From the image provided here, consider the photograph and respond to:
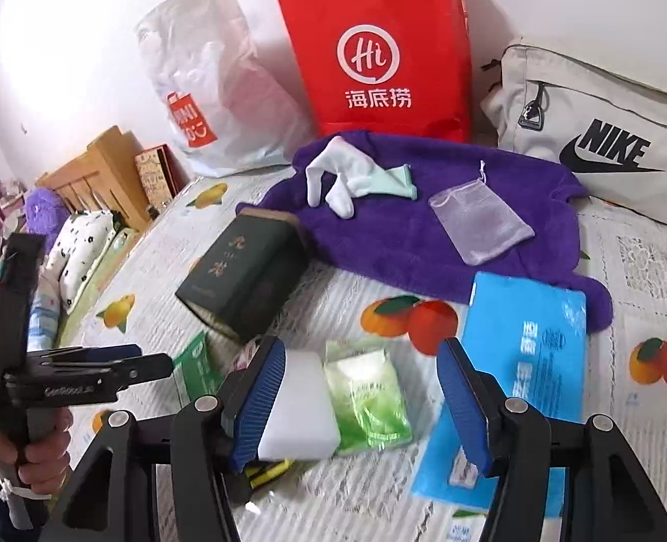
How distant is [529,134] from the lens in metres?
0.300

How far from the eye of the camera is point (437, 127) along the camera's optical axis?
36.9cm

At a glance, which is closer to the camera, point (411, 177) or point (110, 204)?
point (411, 177)

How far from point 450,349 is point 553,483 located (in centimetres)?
11.5

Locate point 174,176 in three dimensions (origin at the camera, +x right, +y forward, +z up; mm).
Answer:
(-486, 832, 278)

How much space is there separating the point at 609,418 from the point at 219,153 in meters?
0.530

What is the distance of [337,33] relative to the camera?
319 mm

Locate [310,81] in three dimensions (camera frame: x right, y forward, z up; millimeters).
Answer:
(-40, 399, 277)

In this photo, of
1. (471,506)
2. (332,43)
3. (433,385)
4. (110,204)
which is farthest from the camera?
(110,204)

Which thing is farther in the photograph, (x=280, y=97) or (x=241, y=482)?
(x=280, y=97)

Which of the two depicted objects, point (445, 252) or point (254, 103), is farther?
point (254, 103)

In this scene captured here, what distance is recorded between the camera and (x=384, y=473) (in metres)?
0.185

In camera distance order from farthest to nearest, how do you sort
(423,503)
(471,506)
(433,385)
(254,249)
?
(254,249) > (433,385) > (423,503) > (471,506)

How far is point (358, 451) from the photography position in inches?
7.92

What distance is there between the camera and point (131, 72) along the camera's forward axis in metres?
0.593

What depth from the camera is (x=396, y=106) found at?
373 millimetres

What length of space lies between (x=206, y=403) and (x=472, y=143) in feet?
1.606

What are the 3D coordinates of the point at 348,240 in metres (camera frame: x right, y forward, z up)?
(0.014, 0.289, 0.028)

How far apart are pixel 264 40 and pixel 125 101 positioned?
0.544 m

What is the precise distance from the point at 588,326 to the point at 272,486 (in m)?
0.287

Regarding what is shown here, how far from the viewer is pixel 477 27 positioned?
0.327 meters

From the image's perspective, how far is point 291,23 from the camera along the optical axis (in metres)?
0.330

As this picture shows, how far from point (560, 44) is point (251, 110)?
436 millimetres
